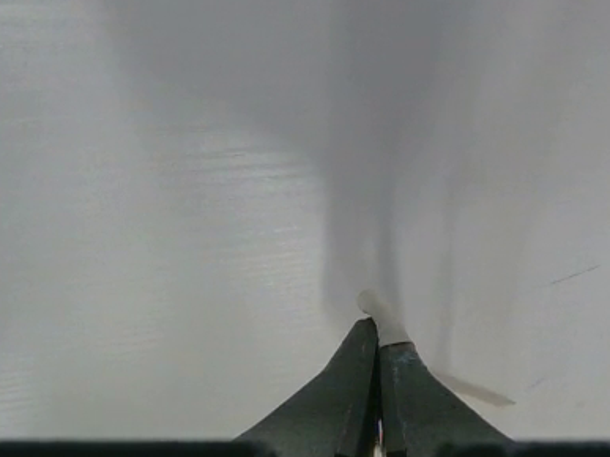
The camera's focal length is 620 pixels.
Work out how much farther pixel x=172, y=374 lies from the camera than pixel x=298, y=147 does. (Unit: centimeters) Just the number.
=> 5.1
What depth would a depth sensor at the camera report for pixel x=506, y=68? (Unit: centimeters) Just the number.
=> 14.7
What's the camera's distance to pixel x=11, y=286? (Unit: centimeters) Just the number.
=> 17.9
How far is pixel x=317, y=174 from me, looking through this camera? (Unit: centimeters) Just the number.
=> 16.2
